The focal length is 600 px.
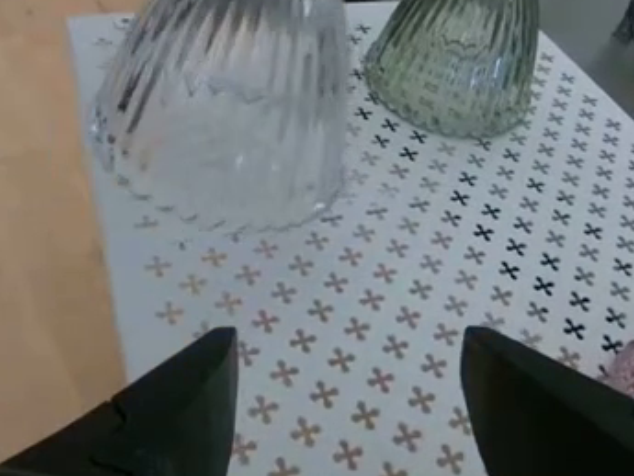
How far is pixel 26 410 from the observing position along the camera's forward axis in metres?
0.27

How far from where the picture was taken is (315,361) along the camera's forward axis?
0.529ft

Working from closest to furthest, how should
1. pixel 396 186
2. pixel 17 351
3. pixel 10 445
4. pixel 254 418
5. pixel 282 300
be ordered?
pixel 254 418 → pixel 282 300 → pixel 396 186 → pixel 10 445 → pixel 17 351

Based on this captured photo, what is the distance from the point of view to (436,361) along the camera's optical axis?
0.559 ft

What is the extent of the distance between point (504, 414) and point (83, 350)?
0.26 metres

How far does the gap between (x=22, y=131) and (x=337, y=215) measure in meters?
0.29

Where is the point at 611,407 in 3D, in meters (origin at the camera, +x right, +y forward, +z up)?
(0.036, 0.073, -0.021)

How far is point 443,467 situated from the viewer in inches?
5.94

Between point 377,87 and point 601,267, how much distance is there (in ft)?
0.35

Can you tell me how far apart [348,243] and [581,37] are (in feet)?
8.67

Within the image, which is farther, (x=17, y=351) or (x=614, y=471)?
(x=17, y=351)

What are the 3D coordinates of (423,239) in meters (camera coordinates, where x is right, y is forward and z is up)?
(0.035, 0.198, -0.001)

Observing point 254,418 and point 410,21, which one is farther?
point 410,21

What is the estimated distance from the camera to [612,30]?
255.7 cm

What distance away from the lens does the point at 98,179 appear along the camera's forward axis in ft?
0.61

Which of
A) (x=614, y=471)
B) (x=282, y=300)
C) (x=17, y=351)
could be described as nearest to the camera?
(x=614, y=471)

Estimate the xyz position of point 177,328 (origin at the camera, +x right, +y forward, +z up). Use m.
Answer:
(-0.037, 0.155, -0.024)

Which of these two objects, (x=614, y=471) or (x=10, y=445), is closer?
(x=614, y=471)

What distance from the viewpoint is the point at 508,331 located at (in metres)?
0.18

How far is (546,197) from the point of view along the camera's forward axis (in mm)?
221

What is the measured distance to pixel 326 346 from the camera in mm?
165

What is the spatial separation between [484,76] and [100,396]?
22.4 centimetres

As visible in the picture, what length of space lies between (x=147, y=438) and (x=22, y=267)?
298 mm
